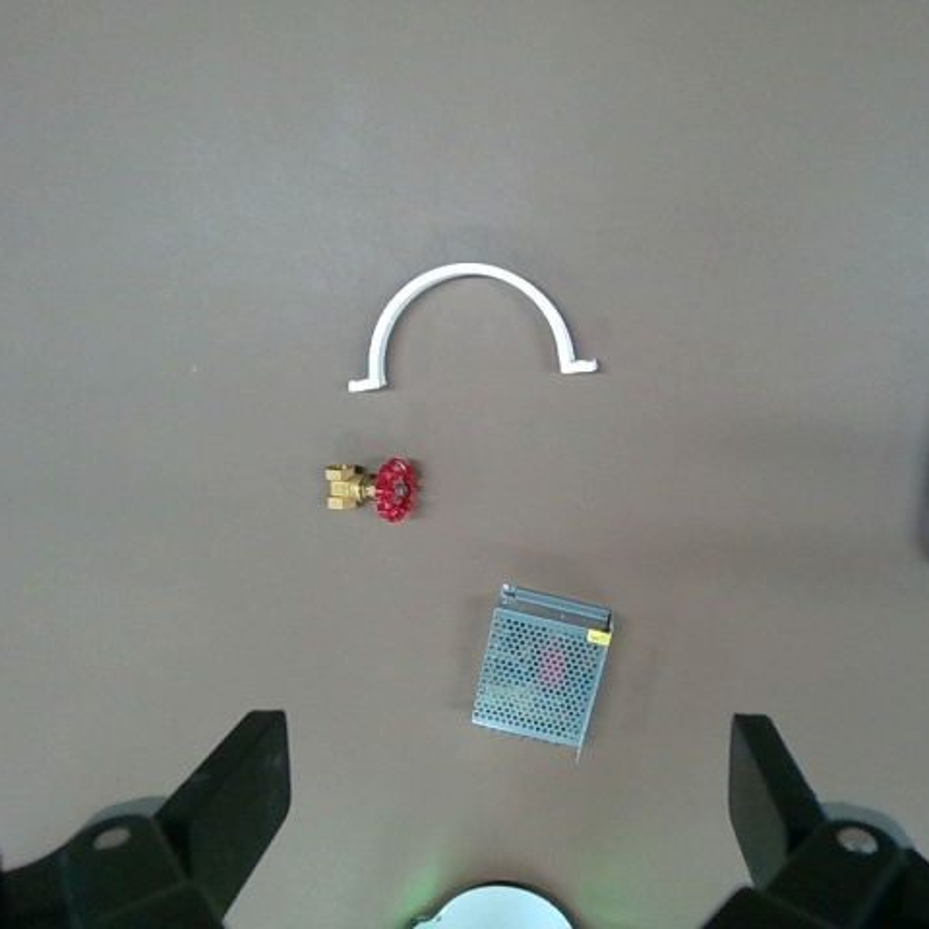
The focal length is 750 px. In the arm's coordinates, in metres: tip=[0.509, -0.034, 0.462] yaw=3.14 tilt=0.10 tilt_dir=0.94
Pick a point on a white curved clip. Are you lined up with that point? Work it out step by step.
White curved clip: at (573, 366)
Where the gripper would land: (576, 452)
Gap right in the image ≈ 0.000 m
Gap up in the image ≈ 0.072 m
Image right, in the arm's axes = (cos(yaw), sin(yaw)) = (cos(3.14), sin(3.14)) = (-1.000, 0.002)
Image up, in the arm's axes = (-sin(yaw), cos(yaw)) = (-0.002, -1.000)
Move = gap right · image right + gap up · image up = 0.000 · (-1.000, 0.002) + 0.072 · (-0.002, -1.000) = (0.000, -0.072) m
Target = tip + move = (0.509, -0.034) + (0.000, -0.072) = (0.509, -0.106) m
Distance to move = √(0.000² + (-0.072)²) = 0.072 m
Lined up (within 0.02 m)? 0.072 ≥ 0.02, so no
